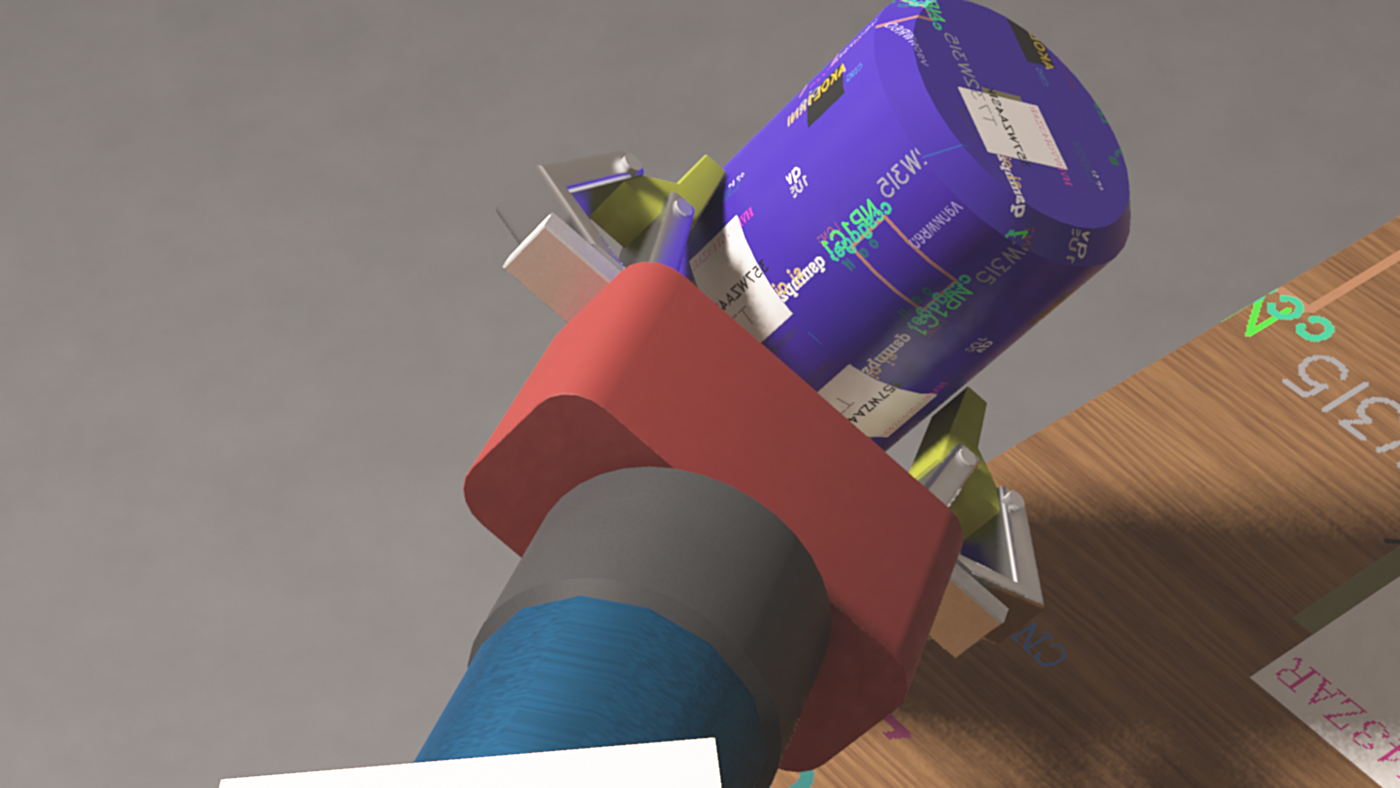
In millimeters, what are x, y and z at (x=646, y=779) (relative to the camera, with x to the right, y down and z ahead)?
(-9, 63, 464)

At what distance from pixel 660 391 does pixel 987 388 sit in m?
1.120

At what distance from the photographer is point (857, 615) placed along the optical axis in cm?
56.4

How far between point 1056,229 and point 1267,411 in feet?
0.653

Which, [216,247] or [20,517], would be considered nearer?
[20,517]

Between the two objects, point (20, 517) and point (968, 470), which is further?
point (20, 517)

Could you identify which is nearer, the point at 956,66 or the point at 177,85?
the point at 956,66

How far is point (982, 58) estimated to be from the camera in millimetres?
634

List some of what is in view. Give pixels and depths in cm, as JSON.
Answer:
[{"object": "jar", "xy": [914, 211], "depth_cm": 61.0}]

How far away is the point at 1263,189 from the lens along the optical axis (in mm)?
1791

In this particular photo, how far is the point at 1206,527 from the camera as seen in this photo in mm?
761

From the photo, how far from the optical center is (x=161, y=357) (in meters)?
1.718

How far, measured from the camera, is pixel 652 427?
21.94 inches

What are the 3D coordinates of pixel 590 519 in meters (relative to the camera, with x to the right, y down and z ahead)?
(-0.021, 0.024, 0.541)

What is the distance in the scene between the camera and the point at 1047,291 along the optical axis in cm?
62.6

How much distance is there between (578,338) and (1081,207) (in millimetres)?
121

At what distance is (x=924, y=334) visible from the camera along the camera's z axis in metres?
0.629

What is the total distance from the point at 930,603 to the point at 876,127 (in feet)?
0.342
